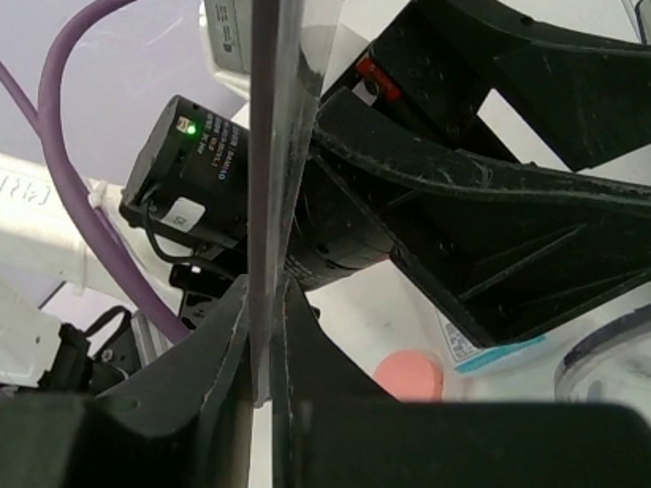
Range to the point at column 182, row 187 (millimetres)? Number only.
255

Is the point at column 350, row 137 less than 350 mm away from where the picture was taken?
Yes

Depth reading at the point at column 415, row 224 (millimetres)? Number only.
202

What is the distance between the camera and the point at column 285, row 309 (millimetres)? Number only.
116

